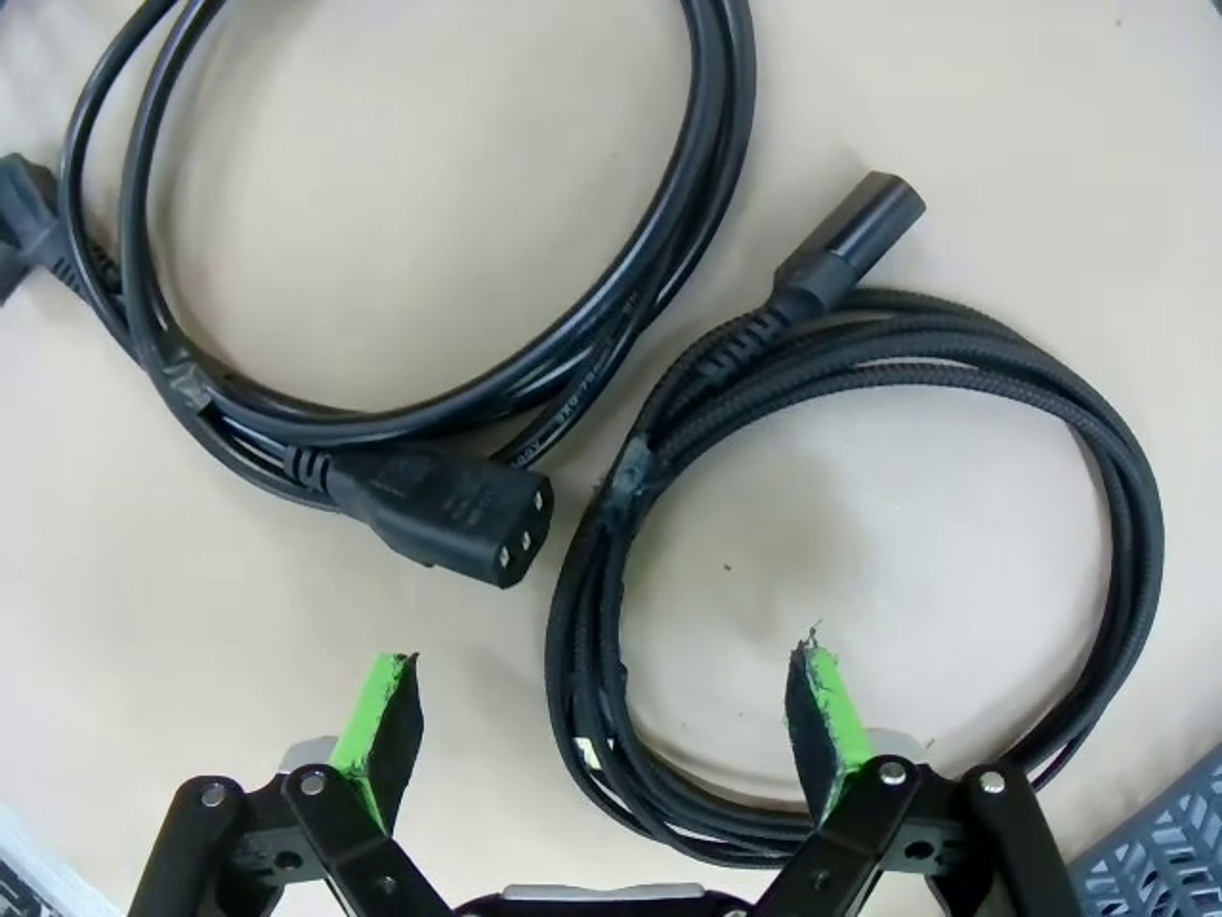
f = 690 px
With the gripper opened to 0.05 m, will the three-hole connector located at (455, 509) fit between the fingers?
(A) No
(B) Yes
(B)
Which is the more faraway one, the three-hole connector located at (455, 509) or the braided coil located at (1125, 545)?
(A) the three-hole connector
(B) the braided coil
(B)
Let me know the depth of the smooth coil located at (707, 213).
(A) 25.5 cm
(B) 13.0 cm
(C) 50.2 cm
(B)
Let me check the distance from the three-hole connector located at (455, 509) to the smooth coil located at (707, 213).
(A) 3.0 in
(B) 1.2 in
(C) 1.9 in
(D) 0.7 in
(A)
